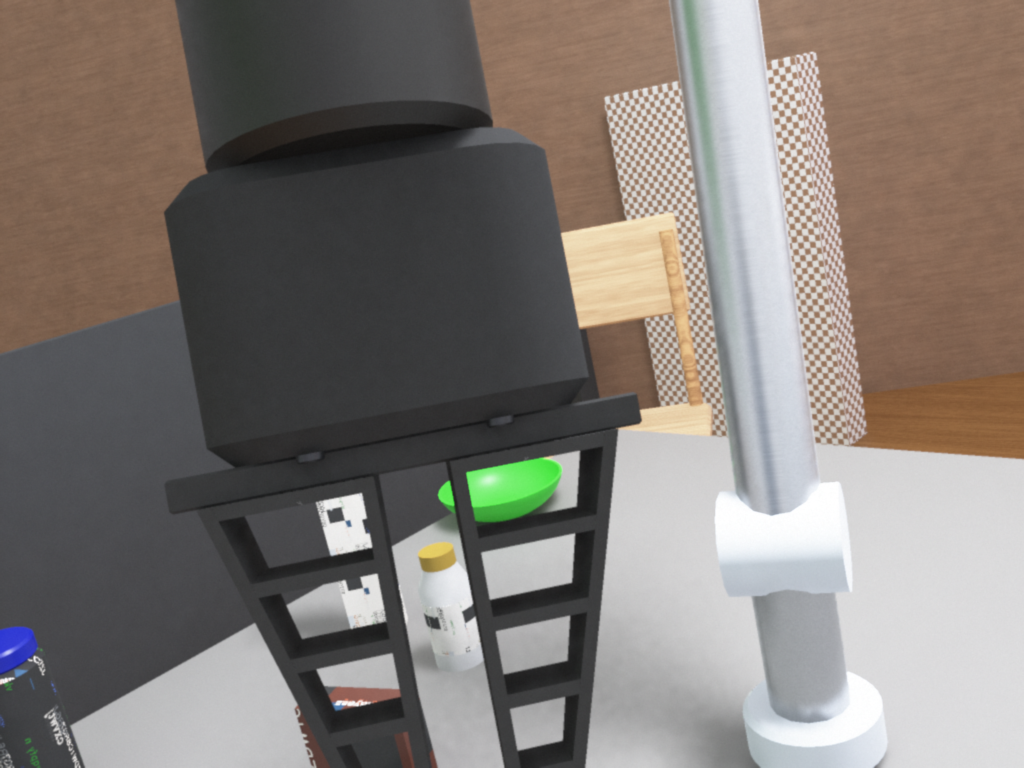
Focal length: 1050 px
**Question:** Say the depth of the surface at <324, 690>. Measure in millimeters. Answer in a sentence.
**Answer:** The depth is 202 mm.

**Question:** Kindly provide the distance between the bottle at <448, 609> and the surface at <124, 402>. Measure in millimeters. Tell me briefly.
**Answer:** About 579 mm apart.

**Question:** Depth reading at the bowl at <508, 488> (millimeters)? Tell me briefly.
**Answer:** Around 1261 mm.

